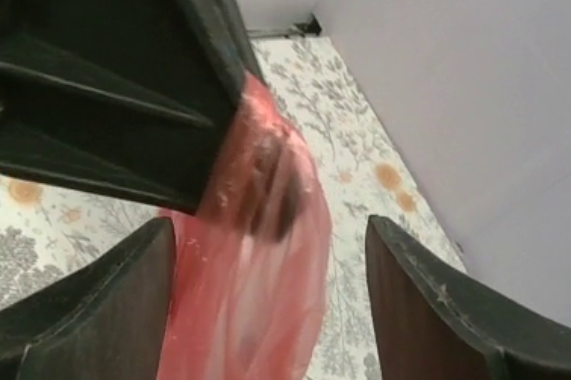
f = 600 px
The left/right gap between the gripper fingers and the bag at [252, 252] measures 4 mm left.
